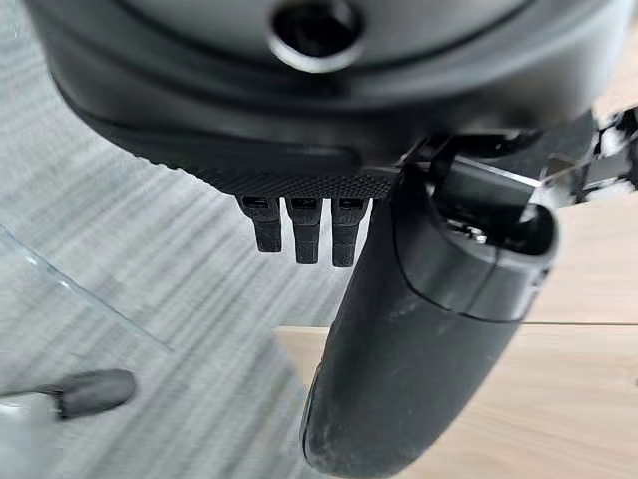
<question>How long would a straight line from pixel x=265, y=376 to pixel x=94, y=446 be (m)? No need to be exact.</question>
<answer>0.30 m</answer>
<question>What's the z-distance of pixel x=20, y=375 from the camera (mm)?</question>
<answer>448 mm</answer>
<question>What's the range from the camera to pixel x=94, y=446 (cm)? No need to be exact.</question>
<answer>48 cm</answer>
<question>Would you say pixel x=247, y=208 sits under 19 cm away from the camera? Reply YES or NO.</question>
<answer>YES</answer>
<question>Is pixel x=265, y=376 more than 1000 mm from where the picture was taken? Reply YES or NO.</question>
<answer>NO</answer>
